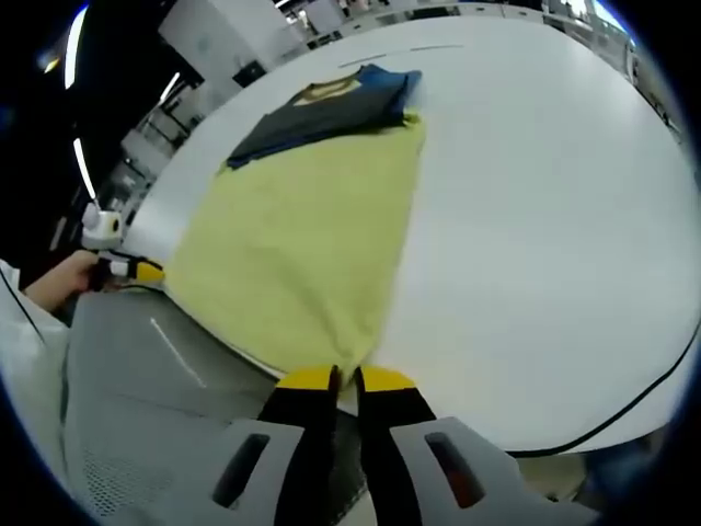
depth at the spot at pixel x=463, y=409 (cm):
8.7
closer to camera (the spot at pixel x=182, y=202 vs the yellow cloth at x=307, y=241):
yellow cloth at x=307, y=241
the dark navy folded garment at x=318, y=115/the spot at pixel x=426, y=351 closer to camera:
spot at pixel x=426, y=351
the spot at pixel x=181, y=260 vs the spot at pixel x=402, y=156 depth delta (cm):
11.8
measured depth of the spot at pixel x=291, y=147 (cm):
26.8
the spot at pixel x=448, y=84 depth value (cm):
20.0
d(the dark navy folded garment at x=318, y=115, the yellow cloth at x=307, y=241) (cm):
20.7
